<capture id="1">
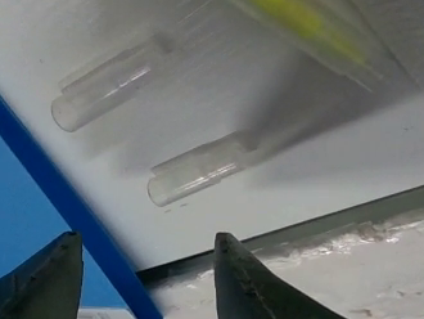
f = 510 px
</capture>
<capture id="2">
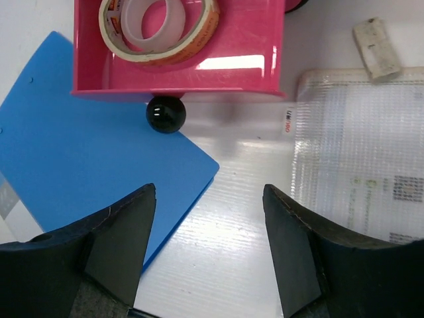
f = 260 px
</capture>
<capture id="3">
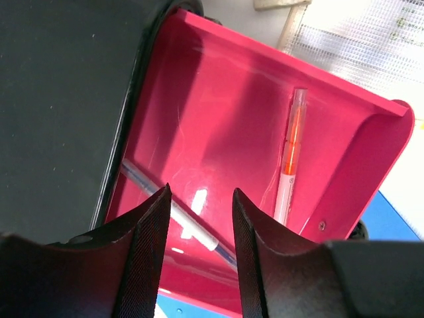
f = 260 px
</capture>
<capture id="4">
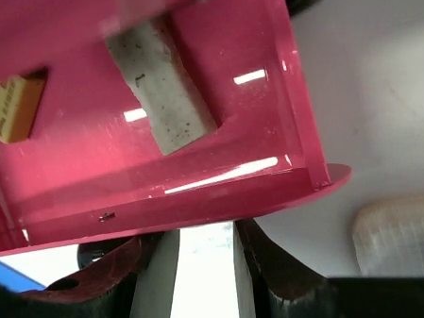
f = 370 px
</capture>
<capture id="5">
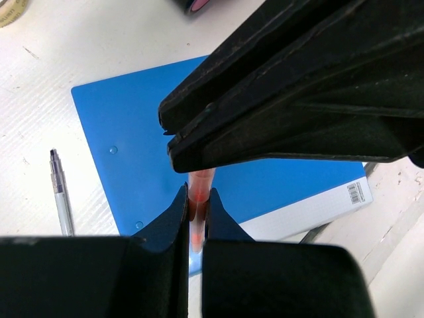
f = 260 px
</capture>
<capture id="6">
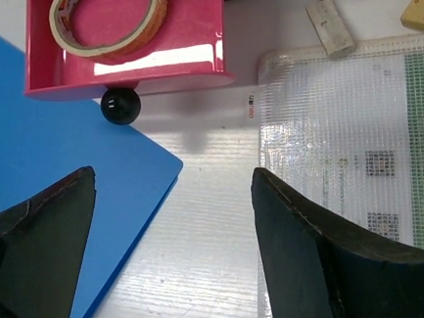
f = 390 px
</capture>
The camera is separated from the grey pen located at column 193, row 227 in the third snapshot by 190 mm.
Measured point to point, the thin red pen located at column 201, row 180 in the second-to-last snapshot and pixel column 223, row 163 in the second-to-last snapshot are 29 mm apart.
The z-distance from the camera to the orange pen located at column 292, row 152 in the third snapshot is 171 mm.
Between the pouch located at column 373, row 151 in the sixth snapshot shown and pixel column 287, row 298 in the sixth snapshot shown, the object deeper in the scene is the pouch located at column 373, row 151 in the sixth snapshot shown.
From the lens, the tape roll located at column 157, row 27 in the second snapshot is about 217 mm away.
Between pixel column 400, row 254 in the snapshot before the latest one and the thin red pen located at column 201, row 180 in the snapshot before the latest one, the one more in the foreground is the thin red pen located at column 201, row 180 in the snapshot before the latest one.
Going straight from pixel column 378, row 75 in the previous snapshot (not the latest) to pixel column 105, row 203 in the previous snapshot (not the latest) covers 283 mm.
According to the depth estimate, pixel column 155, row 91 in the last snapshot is 298 mm from the camera.
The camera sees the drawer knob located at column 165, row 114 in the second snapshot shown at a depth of 190 mm.
